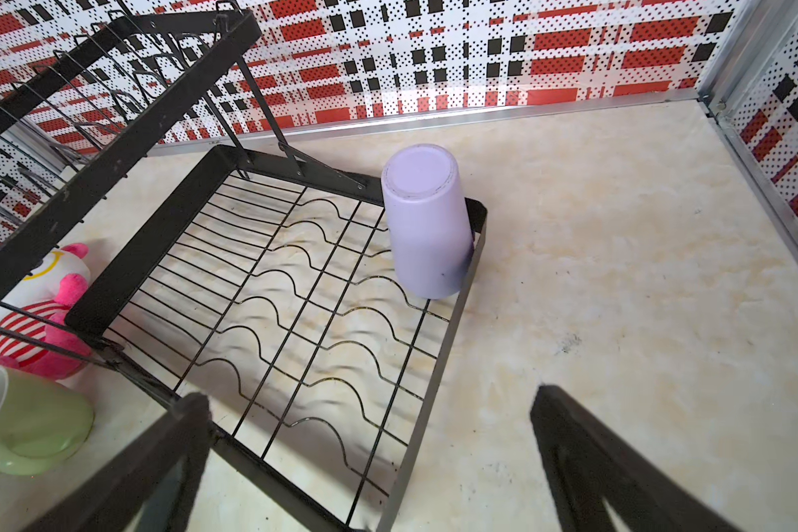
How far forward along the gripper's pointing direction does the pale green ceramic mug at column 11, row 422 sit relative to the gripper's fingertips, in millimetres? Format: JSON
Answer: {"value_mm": 133}
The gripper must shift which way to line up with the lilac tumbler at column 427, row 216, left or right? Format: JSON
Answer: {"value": "right"}
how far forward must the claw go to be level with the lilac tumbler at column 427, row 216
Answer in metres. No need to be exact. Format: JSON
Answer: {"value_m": 0.18}
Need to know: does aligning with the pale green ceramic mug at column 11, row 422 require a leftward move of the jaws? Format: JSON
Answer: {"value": true}
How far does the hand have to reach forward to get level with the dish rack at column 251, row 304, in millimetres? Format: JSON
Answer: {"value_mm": 260}
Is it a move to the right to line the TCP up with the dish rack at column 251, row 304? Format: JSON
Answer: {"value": false}
